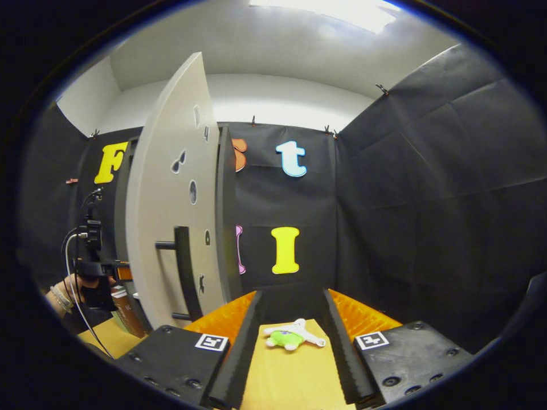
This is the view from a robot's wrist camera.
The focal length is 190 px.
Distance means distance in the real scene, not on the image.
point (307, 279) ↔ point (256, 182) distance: 707 millimeters
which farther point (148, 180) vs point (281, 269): point (281, 269)
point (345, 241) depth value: 1000 millimeters
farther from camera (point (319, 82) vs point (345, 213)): point (319, 82)
